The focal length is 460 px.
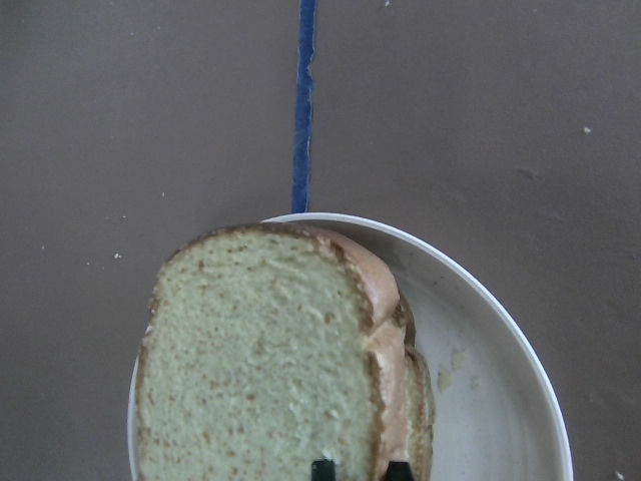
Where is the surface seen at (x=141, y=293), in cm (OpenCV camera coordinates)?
(-11.1, 3.3, 28.6)

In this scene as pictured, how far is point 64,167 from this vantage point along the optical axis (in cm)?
32.0

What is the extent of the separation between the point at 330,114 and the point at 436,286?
4.13 inches

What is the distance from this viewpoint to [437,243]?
0.714 feet

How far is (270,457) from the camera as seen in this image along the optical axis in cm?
14.7

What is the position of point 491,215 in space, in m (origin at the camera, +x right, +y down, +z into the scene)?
(0.077, -0.010, 0.209)

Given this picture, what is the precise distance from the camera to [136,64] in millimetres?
300

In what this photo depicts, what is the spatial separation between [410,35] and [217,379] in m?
0.18

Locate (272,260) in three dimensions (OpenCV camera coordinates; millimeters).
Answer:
(-16, 7, 154)

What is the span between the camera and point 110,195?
301 mm

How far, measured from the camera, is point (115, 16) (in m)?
0.31

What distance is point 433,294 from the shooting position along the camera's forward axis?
21.1 centimetres

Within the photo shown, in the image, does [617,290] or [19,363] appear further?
[19,363]

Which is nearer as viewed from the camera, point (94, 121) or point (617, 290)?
point (617, 290)

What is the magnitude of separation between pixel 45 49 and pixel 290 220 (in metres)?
0.25

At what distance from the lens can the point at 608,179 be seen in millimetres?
193

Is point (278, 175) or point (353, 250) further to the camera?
point (278, 175)

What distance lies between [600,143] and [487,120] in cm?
4.7

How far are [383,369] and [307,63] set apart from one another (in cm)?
17.8

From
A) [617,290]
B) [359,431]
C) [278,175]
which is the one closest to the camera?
[359,431]

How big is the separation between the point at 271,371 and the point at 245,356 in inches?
0.43

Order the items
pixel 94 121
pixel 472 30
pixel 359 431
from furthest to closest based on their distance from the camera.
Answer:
1. pixel 94 121
2. pixel 472 30
3. pixel 359 431

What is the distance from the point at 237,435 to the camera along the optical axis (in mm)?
153
